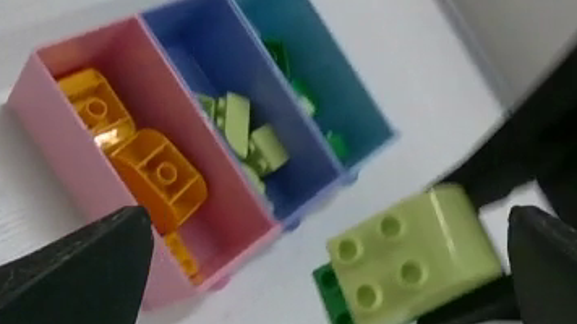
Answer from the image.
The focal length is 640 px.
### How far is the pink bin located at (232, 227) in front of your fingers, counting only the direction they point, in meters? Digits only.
0.154

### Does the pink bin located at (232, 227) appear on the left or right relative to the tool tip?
left

